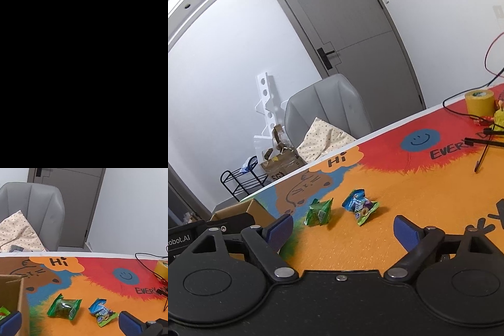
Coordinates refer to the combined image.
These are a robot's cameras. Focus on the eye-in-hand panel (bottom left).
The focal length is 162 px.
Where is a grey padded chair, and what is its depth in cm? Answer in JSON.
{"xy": [28, 214], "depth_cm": 96.1}
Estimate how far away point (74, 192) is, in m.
1.751
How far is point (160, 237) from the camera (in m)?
0.990
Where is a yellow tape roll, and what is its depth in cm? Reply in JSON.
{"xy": [164, 269], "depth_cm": 52.2}
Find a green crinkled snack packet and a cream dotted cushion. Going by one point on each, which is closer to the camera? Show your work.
Green crinkled snack packet: at (64, 306), depth ≈ 30.9 cm
Cream dotted cushion: at (16, 236), depth ≈ 90.9 cm
Depths: 30.9 < 90.9
Closer: green crinkled snack packet
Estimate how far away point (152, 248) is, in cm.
107.7
